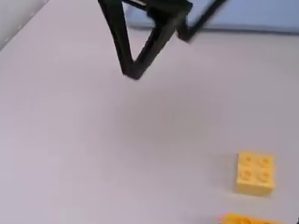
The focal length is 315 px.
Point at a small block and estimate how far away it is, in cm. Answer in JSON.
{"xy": [256, 174], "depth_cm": 29.3}
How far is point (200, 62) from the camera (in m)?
0.454
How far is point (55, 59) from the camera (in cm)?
50.8
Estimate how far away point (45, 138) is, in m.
0.387
